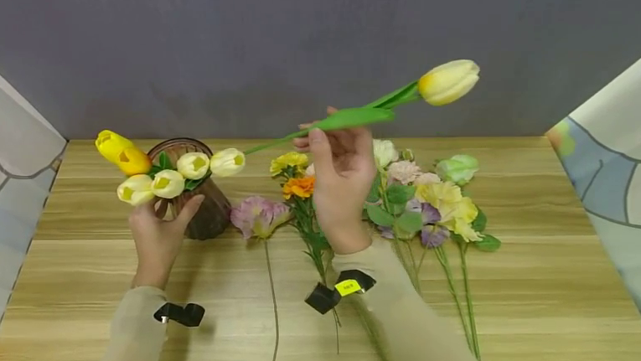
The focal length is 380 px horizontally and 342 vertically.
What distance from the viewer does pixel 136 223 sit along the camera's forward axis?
1.586ft

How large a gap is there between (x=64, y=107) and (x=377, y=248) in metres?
0.588

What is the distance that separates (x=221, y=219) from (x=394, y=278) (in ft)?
1.131

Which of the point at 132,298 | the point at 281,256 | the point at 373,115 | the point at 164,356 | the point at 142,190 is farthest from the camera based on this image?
the point at 281,256

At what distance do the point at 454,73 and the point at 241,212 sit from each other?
444mm

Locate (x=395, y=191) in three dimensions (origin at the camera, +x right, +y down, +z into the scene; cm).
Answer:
(12.7, 2.1, 67.0)

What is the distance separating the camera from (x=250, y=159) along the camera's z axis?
0.737m

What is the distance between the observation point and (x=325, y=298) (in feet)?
1.299

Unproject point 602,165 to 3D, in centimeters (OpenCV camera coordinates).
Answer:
(48.8, -3.1, 72.0)

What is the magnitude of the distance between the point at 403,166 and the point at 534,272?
28.3 centimetres

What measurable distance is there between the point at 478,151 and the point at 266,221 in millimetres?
469

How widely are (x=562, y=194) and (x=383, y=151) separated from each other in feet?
1.175

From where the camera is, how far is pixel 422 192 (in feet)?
2.251

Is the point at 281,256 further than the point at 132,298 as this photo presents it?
Yes

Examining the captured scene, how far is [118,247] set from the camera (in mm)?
654

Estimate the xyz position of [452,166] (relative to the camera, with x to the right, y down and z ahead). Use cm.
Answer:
(23.8, -3.0, 72.5)

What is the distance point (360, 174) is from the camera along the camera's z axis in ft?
1.246

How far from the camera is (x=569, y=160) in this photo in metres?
0.788

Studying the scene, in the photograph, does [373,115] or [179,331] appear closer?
[373,115]

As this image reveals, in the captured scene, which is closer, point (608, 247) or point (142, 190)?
point (142, 190)

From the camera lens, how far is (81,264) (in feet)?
2.023

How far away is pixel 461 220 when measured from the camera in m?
0.677

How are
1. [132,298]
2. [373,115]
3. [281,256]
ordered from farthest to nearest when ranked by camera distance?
[281,256], [132,298], [373,115]
